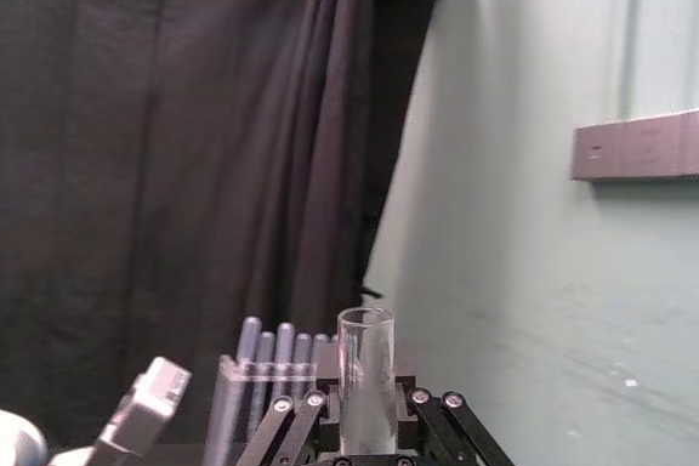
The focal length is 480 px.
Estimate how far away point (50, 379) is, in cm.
111.7
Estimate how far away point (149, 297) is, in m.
1.17
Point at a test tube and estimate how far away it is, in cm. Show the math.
Pixel: (371, 373)
Endpoints: (340, 382), (393, 380)
Span in pixels = sqrt((393 - 340)**2 + (382 - 380)**2) = 53 px
Real span ~ 1.6 cm
Distance = focal length * real span / span in pixels = 480 * 1.6 / 53 = 14.5 cm
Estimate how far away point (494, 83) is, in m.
1.07
